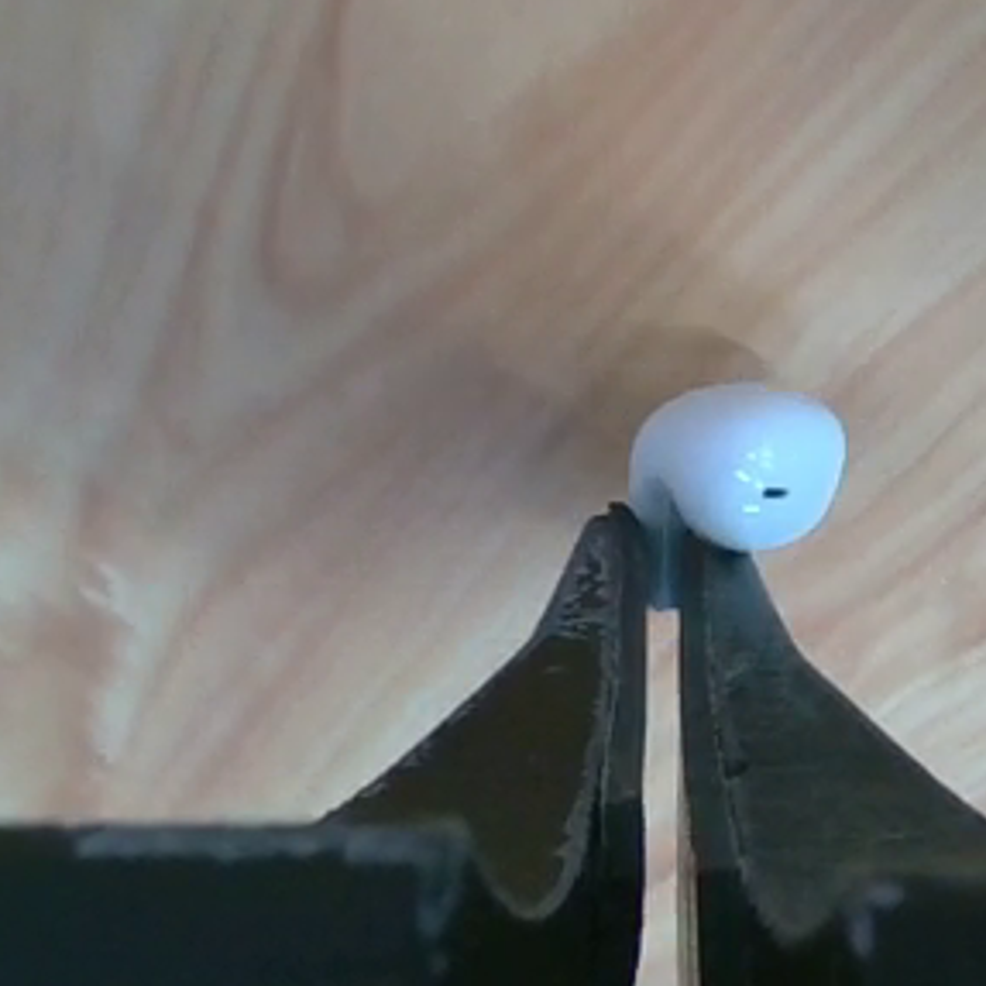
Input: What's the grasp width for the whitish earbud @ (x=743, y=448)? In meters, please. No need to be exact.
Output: about 0.02 m
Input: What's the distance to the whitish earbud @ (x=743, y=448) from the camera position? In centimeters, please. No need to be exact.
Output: about 13 cm
